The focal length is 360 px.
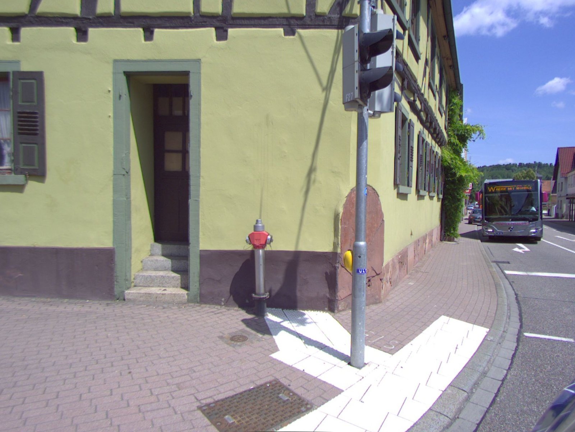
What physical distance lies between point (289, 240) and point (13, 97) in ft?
14.2

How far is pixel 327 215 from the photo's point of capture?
4905 mm

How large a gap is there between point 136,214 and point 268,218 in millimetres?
2064

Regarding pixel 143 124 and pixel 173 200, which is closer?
pixel 143 124

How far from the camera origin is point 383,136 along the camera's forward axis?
206 inches

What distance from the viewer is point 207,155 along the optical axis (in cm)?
492

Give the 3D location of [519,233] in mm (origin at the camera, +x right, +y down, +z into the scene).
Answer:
(10987, 801, 16870)

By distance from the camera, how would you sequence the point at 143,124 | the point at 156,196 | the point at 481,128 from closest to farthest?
the point at 143,124 < the point at 156,196 < the point at 481,128

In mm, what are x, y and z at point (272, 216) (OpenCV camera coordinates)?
(-200, 7, 4941)

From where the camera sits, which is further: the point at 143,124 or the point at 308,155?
the point at 143,124

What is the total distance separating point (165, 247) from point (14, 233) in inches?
81.2

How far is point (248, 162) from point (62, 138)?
2639mm

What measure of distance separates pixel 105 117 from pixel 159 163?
3.99 ft

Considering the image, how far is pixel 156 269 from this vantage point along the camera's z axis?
555 cm

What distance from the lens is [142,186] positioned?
5588 millimetres

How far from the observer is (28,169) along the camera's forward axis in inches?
197

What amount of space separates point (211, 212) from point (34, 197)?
8.30 ft

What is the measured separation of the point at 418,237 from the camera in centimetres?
934

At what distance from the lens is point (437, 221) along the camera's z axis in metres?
13.8

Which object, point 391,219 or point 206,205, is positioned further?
point 391,219

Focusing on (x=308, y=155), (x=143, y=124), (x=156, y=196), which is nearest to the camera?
(x=308, y=155)

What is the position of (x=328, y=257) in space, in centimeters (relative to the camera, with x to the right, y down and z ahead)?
(54, 52, 470)

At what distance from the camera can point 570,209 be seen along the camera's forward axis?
5654 centimetres
